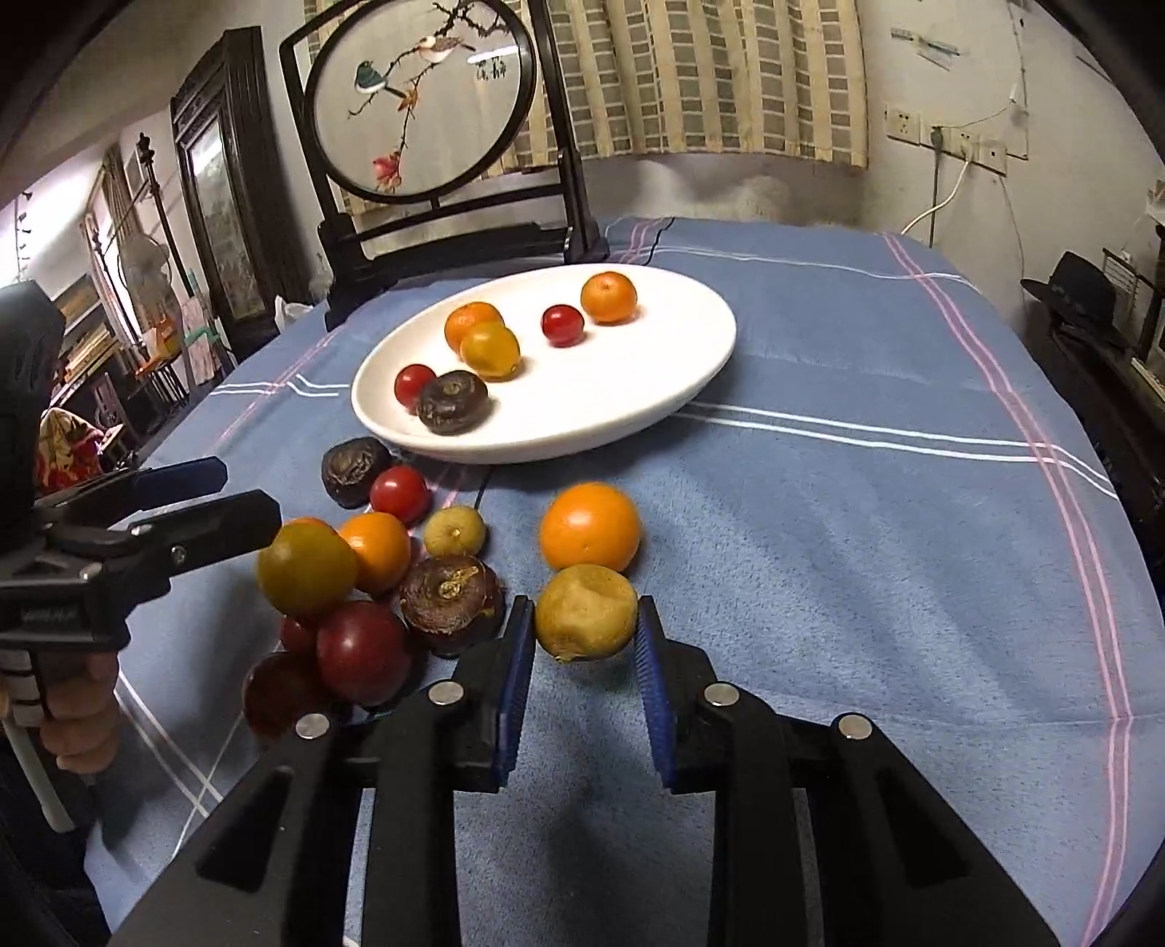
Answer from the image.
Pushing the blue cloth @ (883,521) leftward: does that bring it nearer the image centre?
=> yes
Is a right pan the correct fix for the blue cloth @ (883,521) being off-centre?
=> yes
